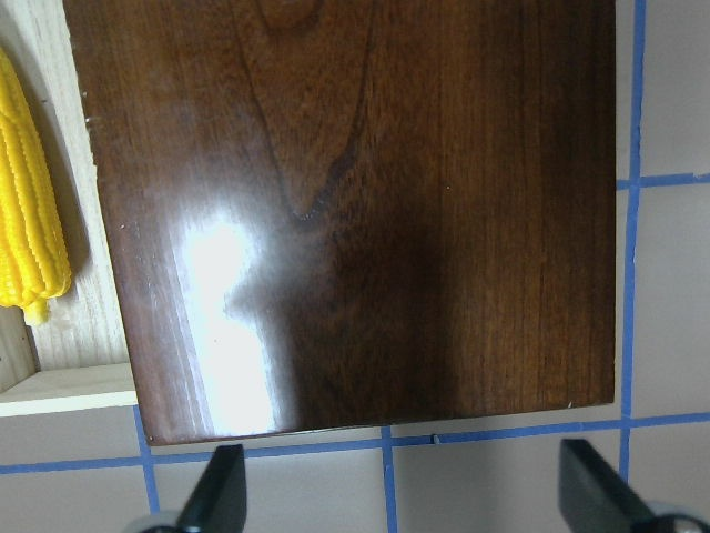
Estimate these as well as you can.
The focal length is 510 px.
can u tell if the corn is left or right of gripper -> left
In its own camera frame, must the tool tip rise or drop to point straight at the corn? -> up
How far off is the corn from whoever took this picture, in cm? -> 39.3
